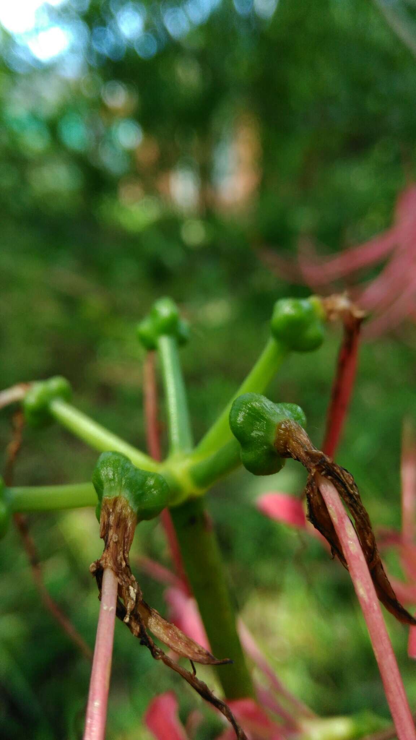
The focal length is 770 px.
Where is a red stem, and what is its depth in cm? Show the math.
Location: (156, 454)
Edges: (147, 355), (189, 594)
Apparent size = sqrt((189 - 147)^2 + (594 - 355)^2) = 243 px
Physical size: about 4.2 cm
Depth = focal length * physical size / apparent size = 770 * 4.2 / 243 = 13.3 cm
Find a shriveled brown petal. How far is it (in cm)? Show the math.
Location: (175, 637)
Edges: (136, 609), (224, 665)
Apparent size = sqrt((224 - 136)^2 + (665 - 609)^2) = 104 px
Physical size: about 1.1 cm
Depth = focal length * physical size / apparent size = 770 * 1.1 / 104 = 8.1 cm
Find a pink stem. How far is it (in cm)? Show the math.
Location: (341, 387)
Edges: (329, 456), (353, 319)
Apparent size = sqrt((353 - 329)^2 + (456 - 319)^2) = 139 px
Physical size: about 2.2 cm
Depth = focal length * physical size / apparent size = 770 * 2.2 / 139 = 12.2 cm
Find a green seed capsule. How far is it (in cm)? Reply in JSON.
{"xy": [260, 430], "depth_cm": 8.7}
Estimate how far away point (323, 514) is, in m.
0.08
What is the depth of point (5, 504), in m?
0.10
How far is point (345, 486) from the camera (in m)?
0.09
